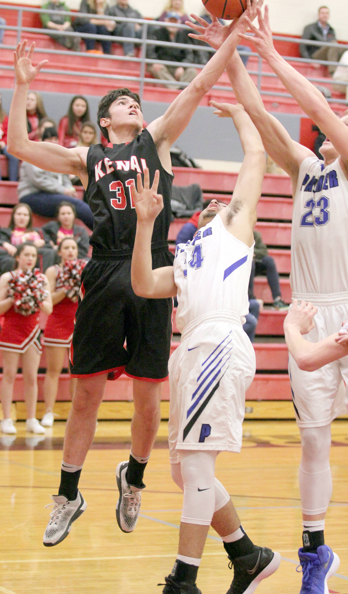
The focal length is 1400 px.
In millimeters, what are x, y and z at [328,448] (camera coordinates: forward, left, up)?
(6727, -745, -729)

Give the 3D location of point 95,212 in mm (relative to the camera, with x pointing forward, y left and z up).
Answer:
(7301, 412, 440)

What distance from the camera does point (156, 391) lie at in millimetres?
7480

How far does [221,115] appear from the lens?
23.3ft

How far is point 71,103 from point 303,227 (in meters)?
13.5

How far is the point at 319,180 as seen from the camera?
23.1 feet

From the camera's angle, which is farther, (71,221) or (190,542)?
(71,221)

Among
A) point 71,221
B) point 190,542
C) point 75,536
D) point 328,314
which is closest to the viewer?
point 190,542

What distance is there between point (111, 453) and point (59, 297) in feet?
10.2

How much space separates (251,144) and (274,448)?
814 centimetres

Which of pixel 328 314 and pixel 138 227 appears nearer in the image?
pixel 138 227

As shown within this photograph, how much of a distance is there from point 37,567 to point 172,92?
17.4 meters

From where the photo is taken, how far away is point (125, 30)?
25.0m

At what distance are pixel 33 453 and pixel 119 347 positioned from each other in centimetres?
577

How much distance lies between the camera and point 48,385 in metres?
15.6

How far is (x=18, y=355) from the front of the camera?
1502 centimetres

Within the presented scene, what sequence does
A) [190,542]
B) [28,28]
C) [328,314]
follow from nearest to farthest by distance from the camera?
1. [190,542]
2. [328,314]
3. [28,28]

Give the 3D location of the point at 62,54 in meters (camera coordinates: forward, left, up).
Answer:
(23.89, 1.90, 4.15)

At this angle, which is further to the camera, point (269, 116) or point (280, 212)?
point (280, 212)

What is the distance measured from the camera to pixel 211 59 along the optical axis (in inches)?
274

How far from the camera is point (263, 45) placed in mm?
6887

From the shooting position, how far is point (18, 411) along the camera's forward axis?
16.1 metres

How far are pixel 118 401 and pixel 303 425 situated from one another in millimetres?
10144
